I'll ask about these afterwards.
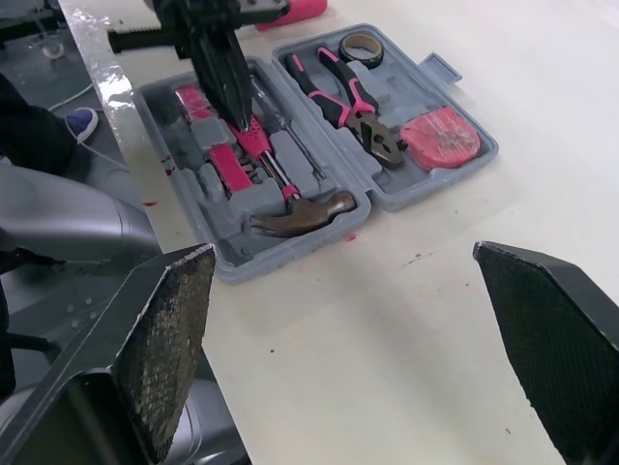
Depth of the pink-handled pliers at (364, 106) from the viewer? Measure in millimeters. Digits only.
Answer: 317
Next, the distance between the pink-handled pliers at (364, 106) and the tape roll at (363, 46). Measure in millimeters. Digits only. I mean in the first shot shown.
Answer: 99
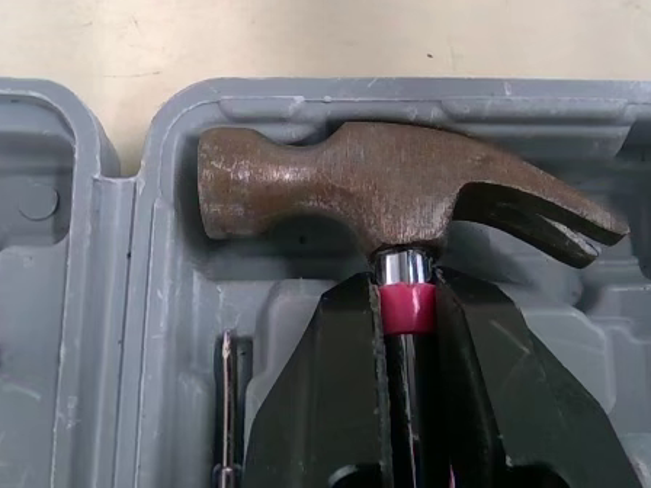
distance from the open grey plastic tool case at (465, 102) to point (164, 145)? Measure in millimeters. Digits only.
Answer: 55
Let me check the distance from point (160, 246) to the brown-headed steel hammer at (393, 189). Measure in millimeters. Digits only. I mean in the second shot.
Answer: 43
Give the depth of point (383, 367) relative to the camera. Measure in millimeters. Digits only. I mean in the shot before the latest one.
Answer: 226
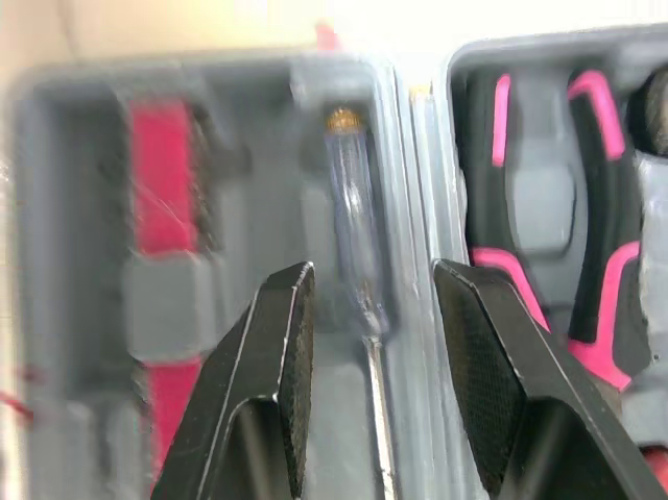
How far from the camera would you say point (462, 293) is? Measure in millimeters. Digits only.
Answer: 76
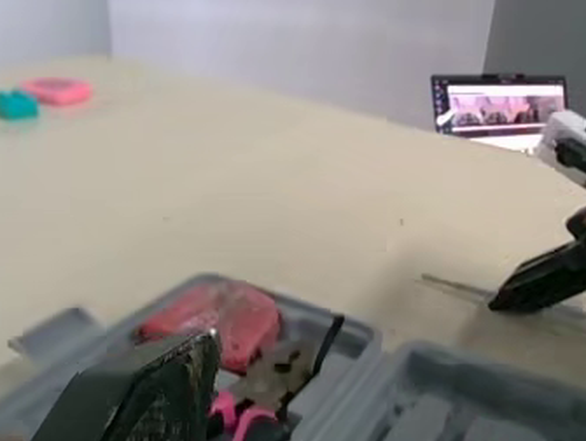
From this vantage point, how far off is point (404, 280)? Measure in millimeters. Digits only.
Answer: 432
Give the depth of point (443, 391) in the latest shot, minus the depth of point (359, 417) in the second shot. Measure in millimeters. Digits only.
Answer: 246
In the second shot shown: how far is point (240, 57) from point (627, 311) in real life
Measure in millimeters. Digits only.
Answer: 94
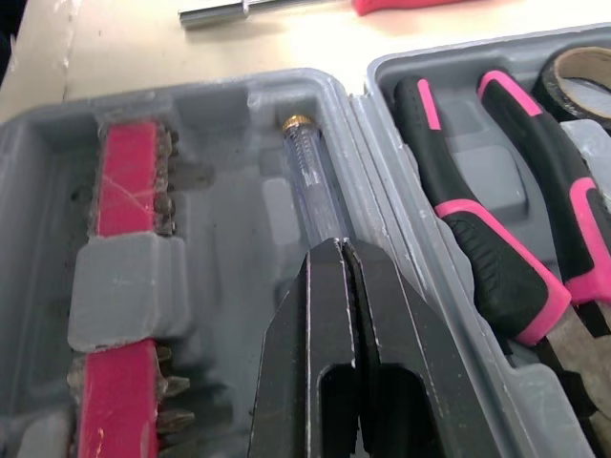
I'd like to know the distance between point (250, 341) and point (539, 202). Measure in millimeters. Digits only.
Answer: 98
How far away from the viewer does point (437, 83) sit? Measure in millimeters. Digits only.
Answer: 142
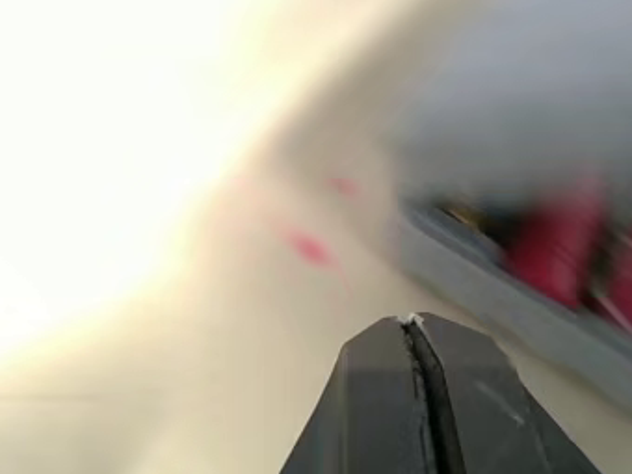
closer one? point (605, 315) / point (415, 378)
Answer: point (415, 378)
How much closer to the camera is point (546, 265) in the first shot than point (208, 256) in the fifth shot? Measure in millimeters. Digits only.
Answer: 34
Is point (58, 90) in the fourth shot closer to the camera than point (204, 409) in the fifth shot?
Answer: no
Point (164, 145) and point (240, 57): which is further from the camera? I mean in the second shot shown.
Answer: point (240, 57)
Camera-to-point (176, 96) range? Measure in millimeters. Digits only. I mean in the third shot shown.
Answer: 117
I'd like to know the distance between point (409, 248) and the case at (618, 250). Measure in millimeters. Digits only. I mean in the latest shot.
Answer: 55
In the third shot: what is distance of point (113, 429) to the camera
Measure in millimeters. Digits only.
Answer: 119
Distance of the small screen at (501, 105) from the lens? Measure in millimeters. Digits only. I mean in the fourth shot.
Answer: 1110
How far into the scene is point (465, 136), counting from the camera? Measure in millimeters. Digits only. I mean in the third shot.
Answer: 123
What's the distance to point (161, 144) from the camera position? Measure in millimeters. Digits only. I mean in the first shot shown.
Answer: 282
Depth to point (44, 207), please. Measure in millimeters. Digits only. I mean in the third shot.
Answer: 117
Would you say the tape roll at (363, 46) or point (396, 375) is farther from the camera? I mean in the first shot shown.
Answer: tape roll at (363, 46)
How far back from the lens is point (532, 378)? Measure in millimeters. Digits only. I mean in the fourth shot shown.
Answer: 313
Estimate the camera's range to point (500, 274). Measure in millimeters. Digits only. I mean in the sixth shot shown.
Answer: 181
